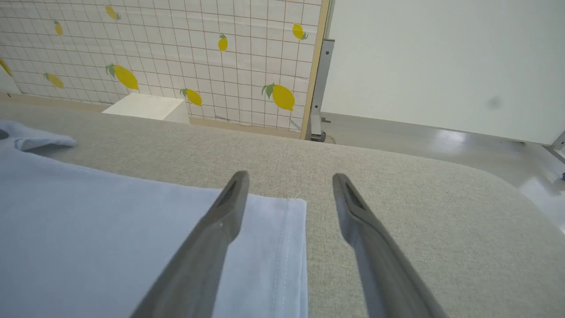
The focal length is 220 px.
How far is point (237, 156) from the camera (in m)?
0.27
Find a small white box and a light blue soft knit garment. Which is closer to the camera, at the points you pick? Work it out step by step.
Small white box: at (138, 105), depth ≈ 77.7 cm
Light blue soft knit garment: at (97, 225), depth ≈ 17.4 cm
Comparison: 17.4 < 77.7
Answer: light blue soft knit garment
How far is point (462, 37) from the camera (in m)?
0.74
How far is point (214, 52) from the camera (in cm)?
70.6
